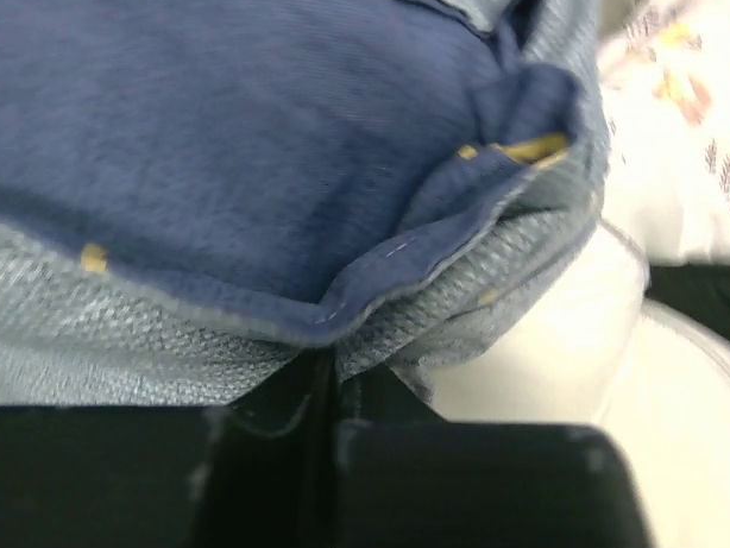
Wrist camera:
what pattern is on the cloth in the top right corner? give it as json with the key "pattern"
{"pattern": "floral"}
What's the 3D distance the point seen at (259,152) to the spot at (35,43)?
roughly 2.9 inches
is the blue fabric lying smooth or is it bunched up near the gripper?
bunched and folded
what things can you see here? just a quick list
blue denim-like fabric, black gripper, white fabric, floral print fabric
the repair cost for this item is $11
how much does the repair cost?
$11
